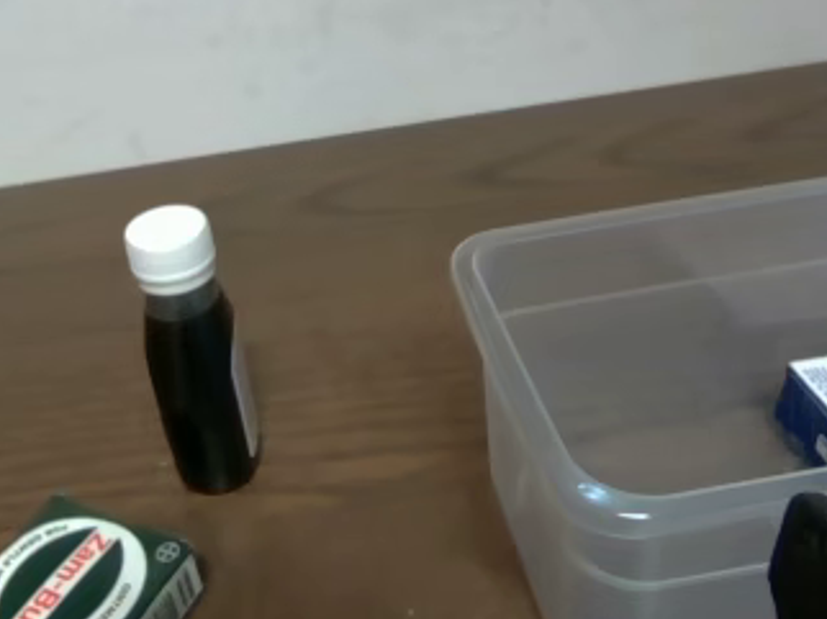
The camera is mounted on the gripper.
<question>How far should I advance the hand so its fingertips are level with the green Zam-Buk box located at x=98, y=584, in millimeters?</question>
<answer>Something like 130 mm.</answer>
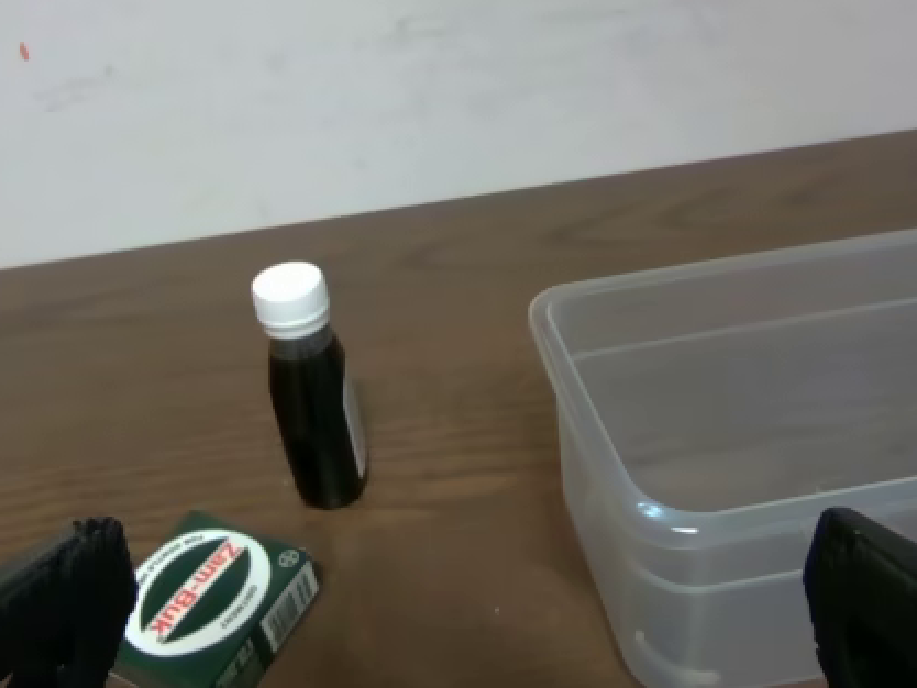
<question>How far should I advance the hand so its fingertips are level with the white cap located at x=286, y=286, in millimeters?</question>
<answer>Something like 199 mm.</answer>
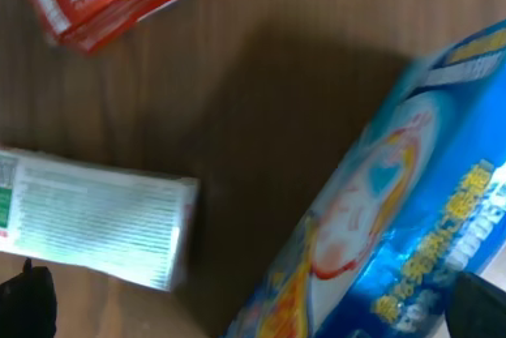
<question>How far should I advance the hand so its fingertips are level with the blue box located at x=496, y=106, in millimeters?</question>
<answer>Something like 14 mm.</answer>
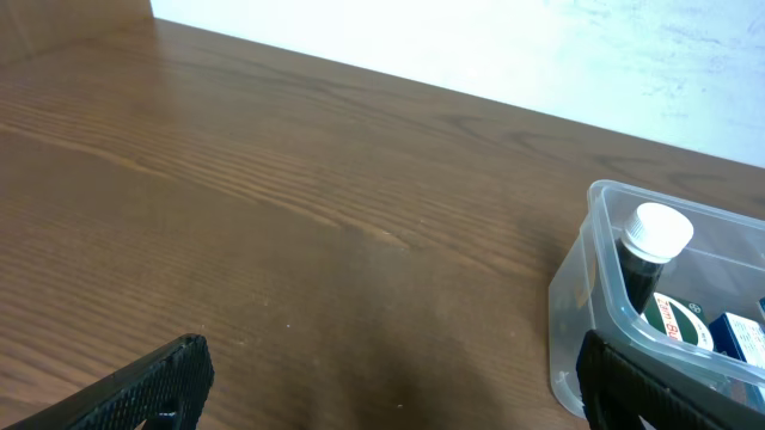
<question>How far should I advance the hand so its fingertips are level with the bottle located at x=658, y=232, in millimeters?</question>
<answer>Something like 112 mm.</answer>
